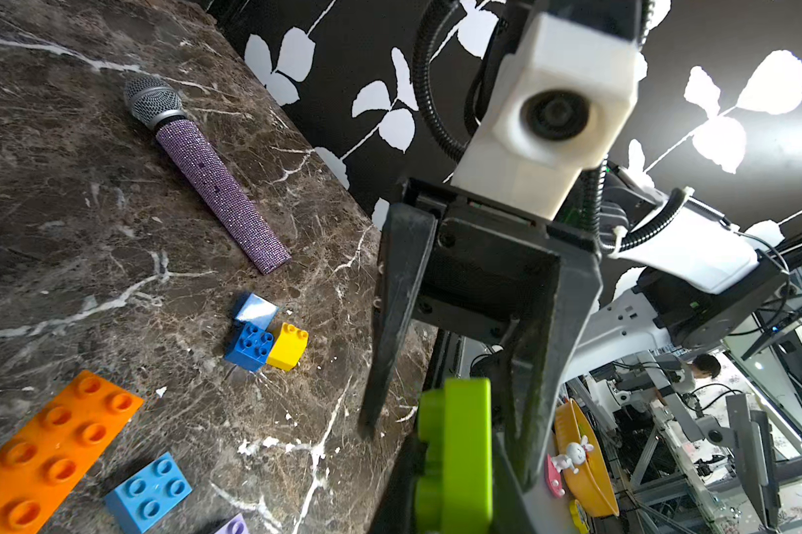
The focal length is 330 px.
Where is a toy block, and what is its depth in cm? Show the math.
Pixel: (144, 498)
Endpoints: (134, 474), (163, 516)
Apparent size = √((163 - 134)² + (516 - 474)²) = 51 px
True size ≈ 3.1 cm
Depth = focal length · true size / apparent size = 330 · 3.1 / 51 = 20.1 cm
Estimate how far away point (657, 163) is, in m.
0.623
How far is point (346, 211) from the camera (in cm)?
63.5
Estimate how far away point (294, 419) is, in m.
0.342
